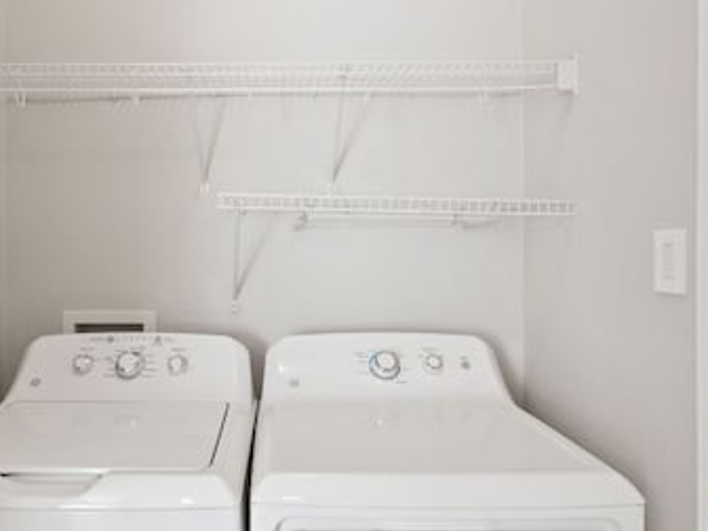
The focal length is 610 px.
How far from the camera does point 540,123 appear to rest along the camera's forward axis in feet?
6.01

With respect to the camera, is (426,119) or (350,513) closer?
(350,513)

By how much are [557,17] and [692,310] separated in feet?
3.02

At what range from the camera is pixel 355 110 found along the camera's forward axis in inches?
74.1

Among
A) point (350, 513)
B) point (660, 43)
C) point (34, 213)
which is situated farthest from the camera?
point (34, 213)

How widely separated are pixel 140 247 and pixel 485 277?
1.06 m

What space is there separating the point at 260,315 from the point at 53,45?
1050mm

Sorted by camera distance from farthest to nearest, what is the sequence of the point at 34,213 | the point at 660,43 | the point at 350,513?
1. the point at 34,213
2. the point at 660,43
3. the point at 350,513

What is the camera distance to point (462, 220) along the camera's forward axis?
1.91m

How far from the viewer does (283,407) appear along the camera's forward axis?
1547mm

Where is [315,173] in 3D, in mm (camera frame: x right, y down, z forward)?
(-129, -278, 1873)

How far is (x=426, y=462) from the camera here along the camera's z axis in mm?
1187

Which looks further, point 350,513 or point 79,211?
point 79,211

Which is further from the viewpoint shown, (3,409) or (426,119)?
(426,119)

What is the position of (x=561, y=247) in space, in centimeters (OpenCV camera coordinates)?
(53, -4, 171)

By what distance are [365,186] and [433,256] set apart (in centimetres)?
30

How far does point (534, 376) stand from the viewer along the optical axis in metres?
1.88

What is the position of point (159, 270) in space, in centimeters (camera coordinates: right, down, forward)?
(-60, 2, 180)

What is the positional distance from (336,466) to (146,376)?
69 centimetres

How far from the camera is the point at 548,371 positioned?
178 cm

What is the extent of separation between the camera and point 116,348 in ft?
5.23

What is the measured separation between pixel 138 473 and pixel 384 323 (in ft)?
3.26

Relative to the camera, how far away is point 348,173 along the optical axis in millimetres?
1889
